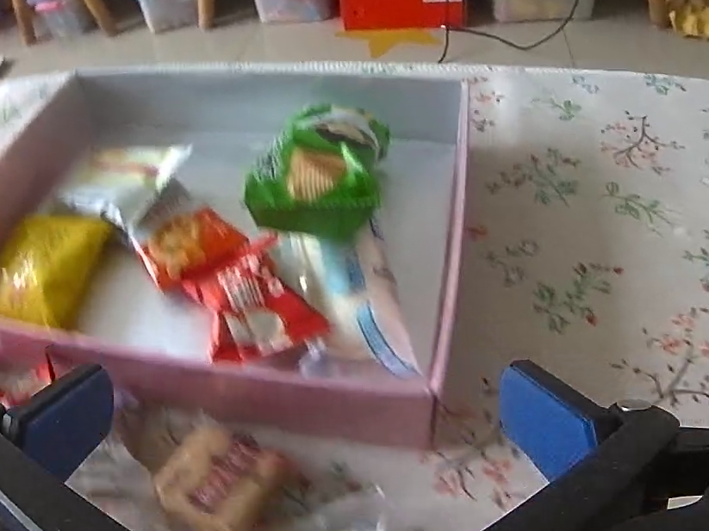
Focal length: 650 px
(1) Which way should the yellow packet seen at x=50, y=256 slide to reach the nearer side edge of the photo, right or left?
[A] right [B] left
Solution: [B]
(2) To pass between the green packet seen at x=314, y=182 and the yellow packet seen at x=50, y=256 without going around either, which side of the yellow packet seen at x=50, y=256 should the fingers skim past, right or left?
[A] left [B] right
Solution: [B]
